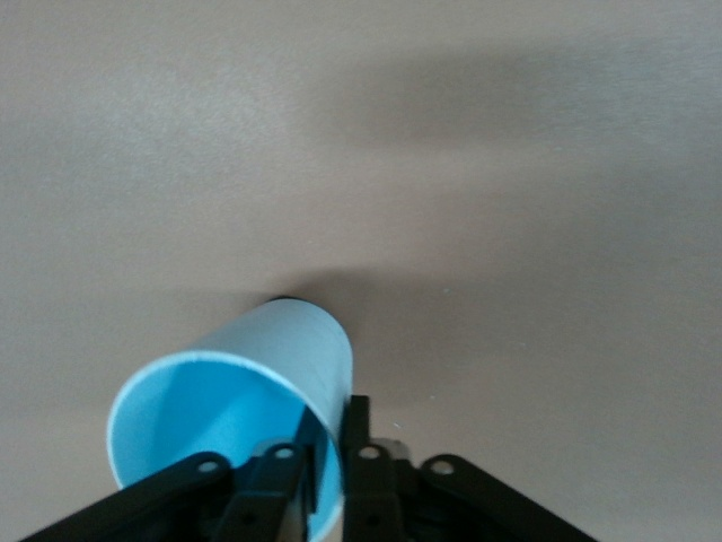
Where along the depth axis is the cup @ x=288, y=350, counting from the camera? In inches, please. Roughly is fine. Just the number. 6
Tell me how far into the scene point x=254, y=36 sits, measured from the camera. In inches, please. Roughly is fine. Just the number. 7
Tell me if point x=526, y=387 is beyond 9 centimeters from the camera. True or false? true
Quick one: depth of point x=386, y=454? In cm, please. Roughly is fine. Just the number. 12
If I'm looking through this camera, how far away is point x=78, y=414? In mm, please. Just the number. 234
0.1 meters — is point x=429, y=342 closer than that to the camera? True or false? false
